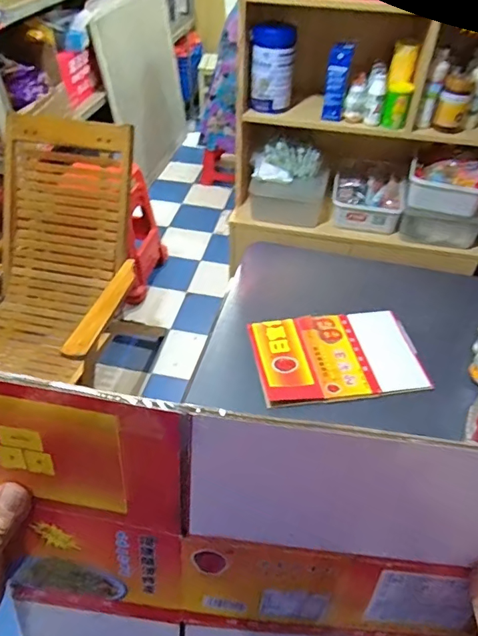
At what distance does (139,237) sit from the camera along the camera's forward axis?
2.164 m

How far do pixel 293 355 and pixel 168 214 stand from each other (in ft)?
6.235

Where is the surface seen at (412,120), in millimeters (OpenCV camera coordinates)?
(510, -580, 1392)

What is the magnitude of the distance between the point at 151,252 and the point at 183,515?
1.903 m

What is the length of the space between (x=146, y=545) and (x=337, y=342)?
69.5 centimetres

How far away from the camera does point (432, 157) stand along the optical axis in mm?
1645

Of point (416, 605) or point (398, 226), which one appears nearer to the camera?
point (416, 605)

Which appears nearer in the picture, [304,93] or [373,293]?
[373,293]

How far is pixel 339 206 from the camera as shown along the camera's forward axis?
1.574m

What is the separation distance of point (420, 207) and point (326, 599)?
1.376m

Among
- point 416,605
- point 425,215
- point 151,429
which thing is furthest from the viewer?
point 425,215

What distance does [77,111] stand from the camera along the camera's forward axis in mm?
2145

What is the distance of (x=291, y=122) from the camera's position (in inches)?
57.93

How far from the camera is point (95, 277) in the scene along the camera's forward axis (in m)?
1.677

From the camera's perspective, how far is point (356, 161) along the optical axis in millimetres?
1629

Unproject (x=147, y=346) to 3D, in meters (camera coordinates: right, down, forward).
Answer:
(-0.370, 0.115, 1.926)

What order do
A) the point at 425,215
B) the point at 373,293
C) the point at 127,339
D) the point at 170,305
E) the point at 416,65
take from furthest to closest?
1. the point at 170,305
2. the point at 127,339
3. the point at 425,215
4. the point at 416,65
5. the point at 373,293

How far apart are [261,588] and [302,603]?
0.031 meters

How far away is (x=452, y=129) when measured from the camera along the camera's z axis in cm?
142.4

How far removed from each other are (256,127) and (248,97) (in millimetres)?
100

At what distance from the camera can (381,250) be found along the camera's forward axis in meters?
1.608

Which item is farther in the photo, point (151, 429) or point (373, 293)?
point (373, 293)

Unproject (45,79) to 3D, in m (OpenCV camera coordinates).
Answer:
(-0.776, -0.961, 1.907)
